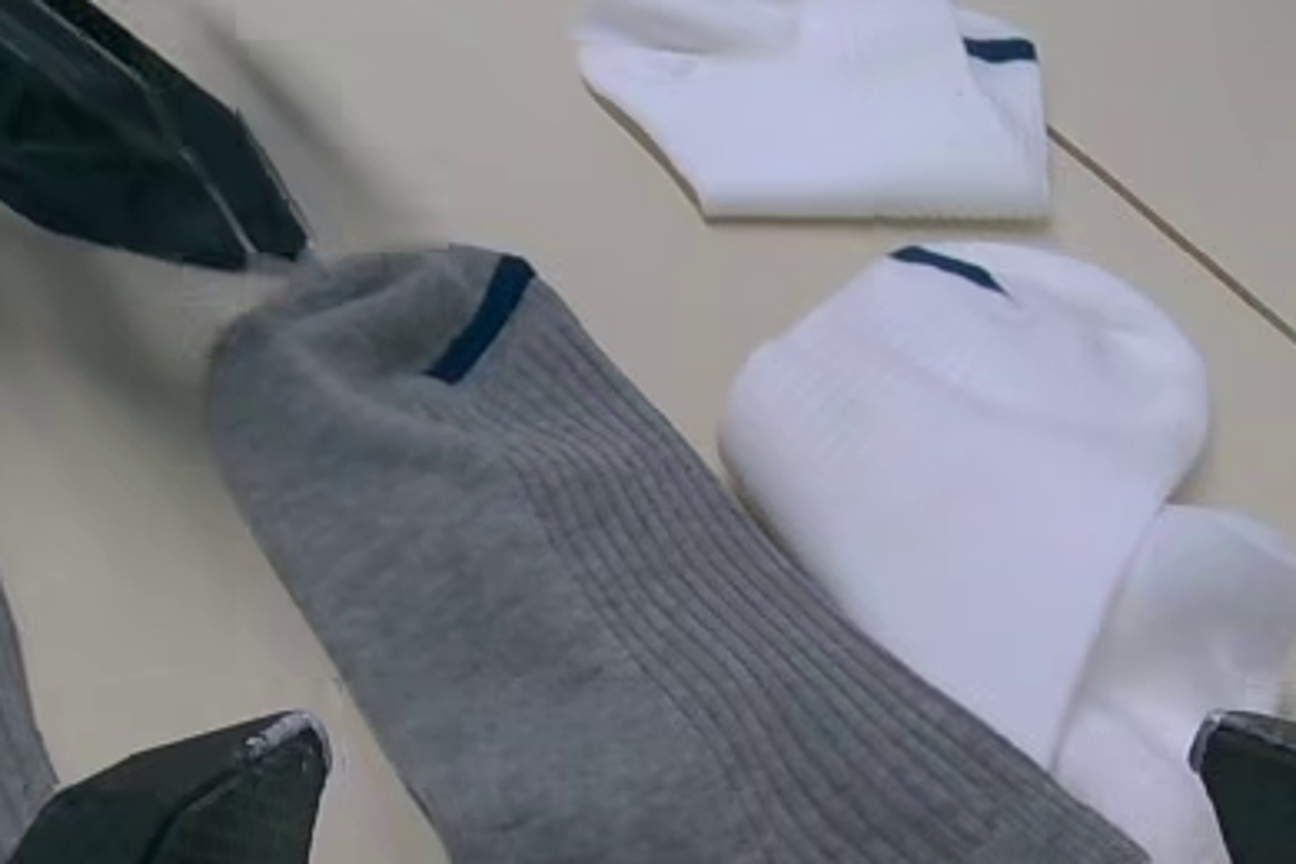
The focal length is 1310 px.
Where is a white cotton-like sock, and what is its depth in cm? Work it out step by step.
Position in the image: (865, 94)
Edge pixels: (589, 81), (1041, 81)
Span in the image = 1041 − 589 = 452 px
Real span ≈ 12.2 cm
Distance = focal length × real span / span in the image = 1310 × 12.2 / 452 = 35.4 cm
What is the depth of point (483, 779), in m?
0.20
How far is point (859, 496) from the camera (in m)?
0.24
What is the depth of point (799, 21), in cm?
34.9
